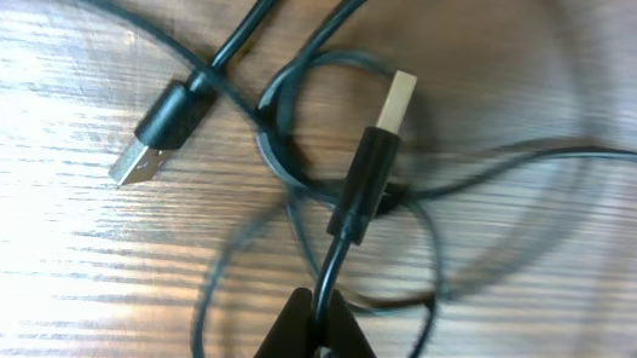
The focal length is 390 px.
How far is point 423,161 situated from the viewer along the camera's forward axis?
11.7cm

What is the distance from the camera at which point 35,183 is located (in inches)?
3.90

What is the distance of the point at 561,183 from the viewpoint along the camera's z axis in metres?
0.130

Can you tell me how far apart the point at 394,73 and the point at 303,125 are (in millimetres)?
28

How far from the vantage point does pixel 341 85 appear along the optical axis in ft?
0.338

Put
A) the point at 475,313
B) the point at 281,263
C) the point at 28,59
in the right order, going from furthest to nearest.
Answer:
the point at 475,313, the point at 281,263, the point at 28,59

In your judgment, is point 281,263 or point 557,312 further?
point 557,312

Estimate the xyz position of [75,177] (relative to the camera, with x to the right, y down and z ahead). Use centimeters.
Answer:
(-6.2, 0.0, 10.0)

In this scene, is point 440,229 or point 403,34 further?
point 440,229

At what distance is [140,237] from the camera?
4.36 inches

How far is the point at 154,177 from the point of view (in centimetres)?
10.4

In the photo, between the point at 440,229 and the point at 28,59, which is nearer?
the point at 28,59

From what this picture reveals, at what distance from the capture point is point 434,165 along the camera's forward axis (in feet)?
0.388

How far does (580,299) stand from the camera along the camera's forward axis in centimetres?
15.6

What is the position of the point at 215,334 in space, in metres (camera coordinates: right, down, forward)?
(-0.034, 0.051, 0.130)

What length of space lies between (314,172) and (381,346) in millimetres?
77

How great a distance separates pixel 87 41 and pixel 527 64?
11.4 cm

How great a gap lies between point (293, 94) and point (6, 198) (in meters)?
0.078

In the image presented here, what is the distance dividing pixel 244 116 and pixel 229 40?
0.063 ft

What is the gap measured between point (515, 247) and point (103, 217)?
133 mm

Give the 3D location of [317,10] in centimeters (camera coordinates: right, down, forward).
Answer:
(0.0, -4.1, 9.4)

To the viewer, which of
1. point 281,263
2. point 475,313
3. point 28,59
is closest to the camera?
point 28,59

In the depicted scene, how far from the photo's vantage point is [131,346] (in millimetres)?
126
